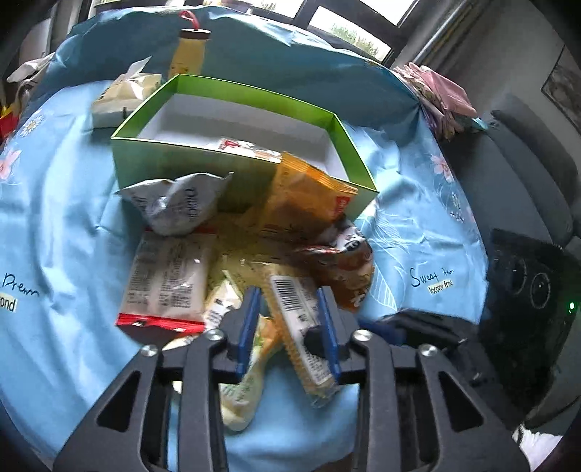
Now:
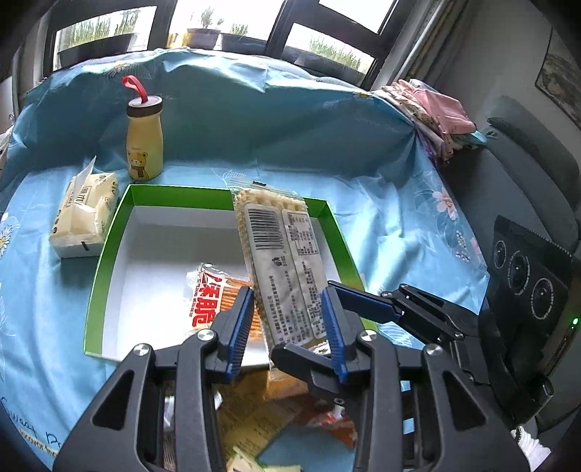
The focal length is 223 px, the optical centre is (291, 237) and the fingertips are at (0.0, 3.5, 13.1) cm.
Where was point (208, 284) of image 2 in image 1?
[229, 145]
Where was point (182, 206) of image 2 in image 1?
[218, 99]
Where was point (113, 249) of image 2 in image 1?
[151, 111]
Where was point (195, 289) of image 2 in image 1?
[218, 147]
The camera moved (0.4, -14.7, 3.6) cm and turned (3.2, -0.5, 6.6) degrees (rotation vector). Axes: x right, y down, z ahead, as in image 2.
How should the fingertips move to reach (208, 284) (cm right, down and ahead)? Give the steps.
In image 1: (229, 145)
Lens distortion: too large to triangulate
Depth by eye: about 23.8 cm
Right of the camera: about -9.5 cm
Down from the camera: about 5.3 cm
From the fingertips = (right, down, depth) - fingertips = (-9.5, 5.3, 23.8) - (0.0, 3.5, 13.1) = (-9.5, 1.8, 10.7) cm
Would the fingertips close on that exact spot? no
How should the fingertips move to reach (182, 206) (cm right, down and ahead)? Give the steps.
In image 1: (218, 99)
Lens distortion: too large to triangulate
Depth by eye: about 26.2 cm
Right of the camera: about -14.1 cm
Down from the camera: about -4.0 cm
From the fingertips = (right, down, depth) - fingertips = (-14.1, -4.0, 26.2) - (0.0, 3.5, 13.1) = (-14.1, -7.5, 13.1) cm
Would the fingertips close on that exact spot? no
